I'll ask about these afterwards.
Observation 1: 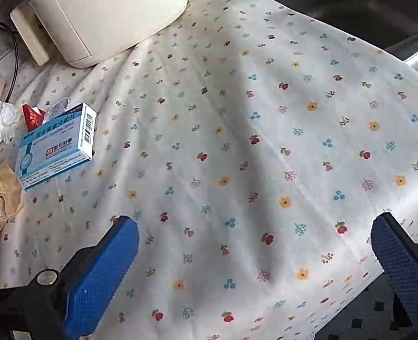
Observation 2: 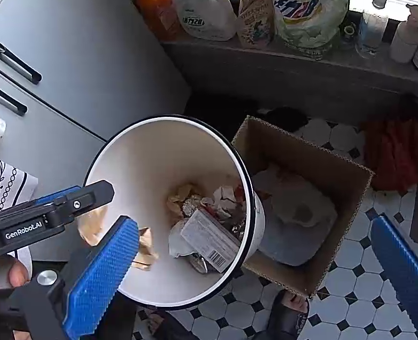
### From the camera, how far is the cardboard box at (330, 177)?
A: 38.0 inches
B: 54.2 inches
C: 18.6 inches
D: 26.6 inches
D: 26.6 inches

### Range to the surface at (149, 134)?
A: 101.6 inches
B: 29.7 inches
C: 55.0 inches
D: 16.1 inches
D: 16.1 inches

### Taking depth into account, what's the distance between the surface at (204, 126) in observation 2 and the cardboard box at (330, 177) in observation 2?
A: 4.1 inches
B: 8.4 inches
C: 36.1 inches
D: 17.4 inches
D: 17.4 inches

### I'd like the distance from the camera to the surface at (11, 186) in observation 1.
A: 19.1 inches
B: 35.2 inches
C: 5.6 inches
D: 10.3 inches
D: 10.3 inches

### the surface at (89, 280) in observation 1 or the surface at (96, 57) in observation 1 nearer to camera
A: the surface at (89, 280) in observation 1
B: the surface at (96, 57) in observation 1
A: the surface at (89, 280) in observation 1

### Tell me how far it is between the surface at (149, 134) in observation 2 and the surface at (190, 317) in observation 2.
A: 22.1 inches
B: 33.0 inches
B: 33.0 inches

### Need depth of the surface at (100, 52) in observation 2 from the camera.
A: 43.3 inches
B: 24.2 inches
B: 24.2 inches

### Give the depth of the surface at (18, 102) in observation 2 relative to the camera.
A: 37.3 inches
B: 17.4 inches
B: 17.4 inches

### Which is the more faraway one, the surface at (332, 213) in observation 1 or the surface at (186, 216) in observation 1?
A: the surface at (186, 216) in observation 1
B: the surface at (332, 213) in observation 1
A: the surface at (186, 216) in observation 1

